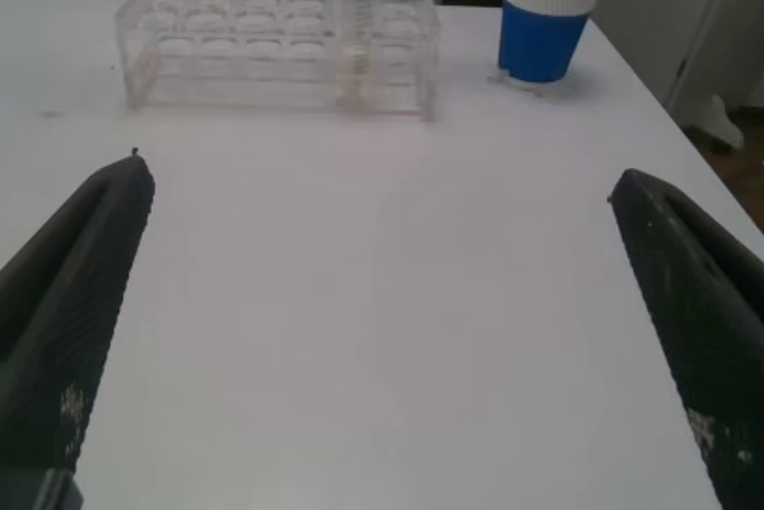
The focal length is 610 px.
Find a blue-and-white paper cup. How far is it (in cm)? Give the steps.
Position in the image: (546, 10)
Endpoints: (503, 18), (585, 24)
Span in the image = sqrt((585 - 503)**2 + (24 - 18)**2) = 82 px
Real span ~ 6.4 cm
Depth = focal length * real span / span in the image = 610 * 6.4 / 82 = 47.6 cm
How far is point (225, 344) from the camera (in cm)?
30.7
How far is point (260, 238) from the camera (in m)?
0.368
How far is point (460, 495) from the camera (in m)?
0.251
